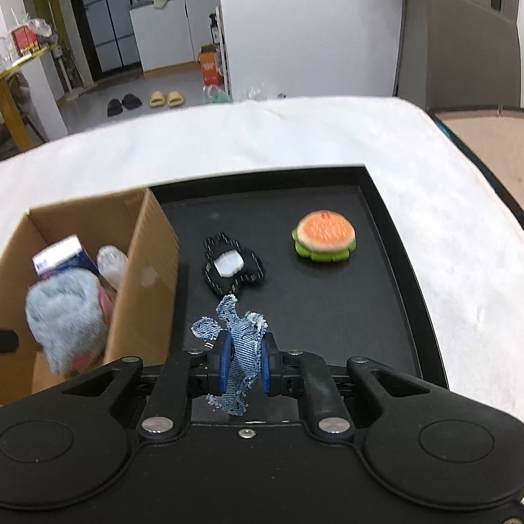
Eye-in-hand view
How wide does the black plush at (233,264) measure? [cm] 5.1
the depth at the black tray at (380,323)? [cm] 25.4
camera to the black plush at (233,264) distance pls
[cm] 28.1
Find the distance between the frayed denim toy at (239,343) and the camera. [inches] 5.1
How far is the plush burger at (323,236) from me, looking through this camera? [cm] 27.9
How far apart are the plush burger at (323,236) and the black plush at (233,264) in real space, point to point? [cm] 9.0
